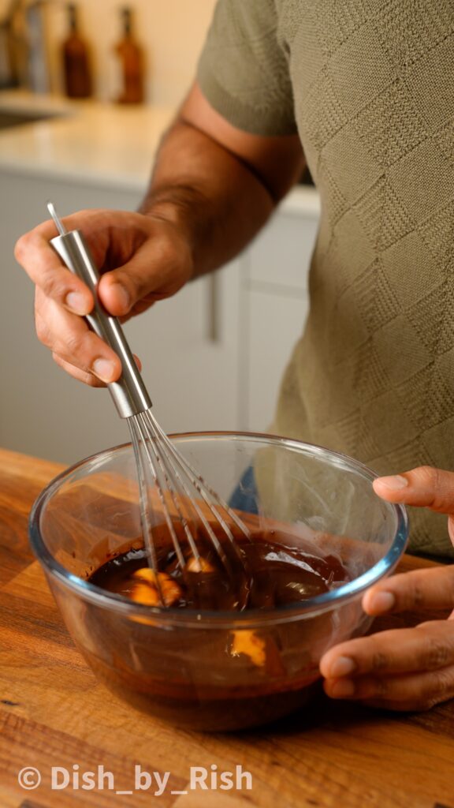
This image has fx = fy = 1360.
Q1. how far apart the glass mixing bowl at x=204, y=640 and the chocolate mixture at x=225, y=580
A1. The chocolate mixture at x=225, y=580 lies at a distance from the glass mixing bowl at x=204, y=640 of about 8.5 cm.

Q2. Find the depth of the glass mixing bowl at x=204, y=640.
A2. Measured from the camera, the glass mixing bowl at x=204, y=640 is 70.8 cm away.

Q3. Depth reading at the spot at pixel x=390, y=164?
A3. The spot at pixel x=390, y=164 is at a depth of 95.8 cm.

